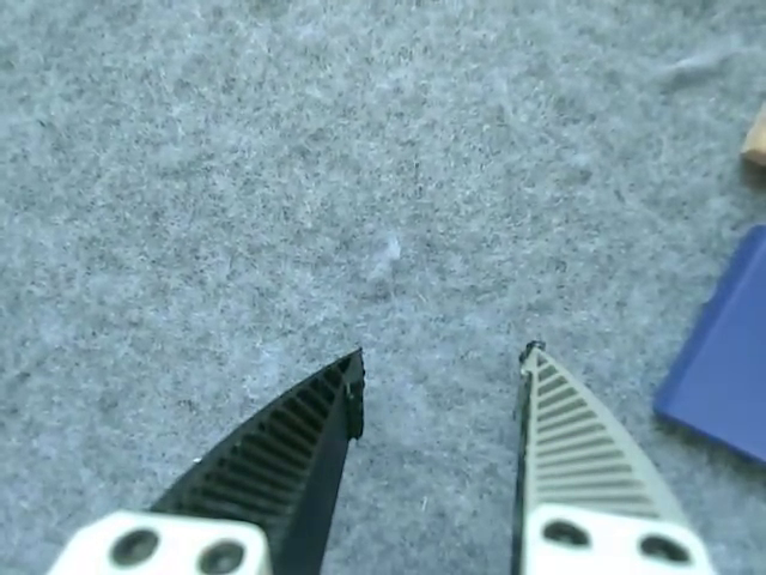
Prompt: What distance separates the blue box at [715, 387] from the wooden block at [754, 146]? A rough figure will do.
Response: 5cm

